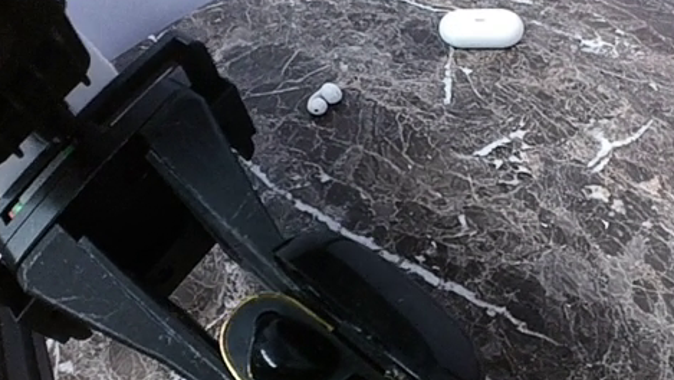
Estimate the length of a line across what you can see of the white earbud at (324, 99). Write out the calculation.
Real size ~ 2.8 cm
Endpoints: (310, 114), (338, 86)
Size in pixels = sqrt((338 - 310)**2 + (114 - 86)**2) = 40 px
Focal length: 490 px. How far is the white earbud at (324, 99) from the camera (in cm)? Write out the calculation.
Depth = focal length * real size / size in pixels = 490 * 2.8 / 40 = 34.3 cm
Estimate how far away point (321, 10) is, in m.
0.454
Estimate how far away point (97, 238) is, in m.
0.125
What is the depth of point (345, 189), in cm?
30.3
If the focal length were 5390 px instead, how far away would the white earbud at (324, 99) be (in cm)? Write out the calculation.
Depth = focal length * real size / size in pixels = 5390 * 2.8 / 40 = 377.3 cm
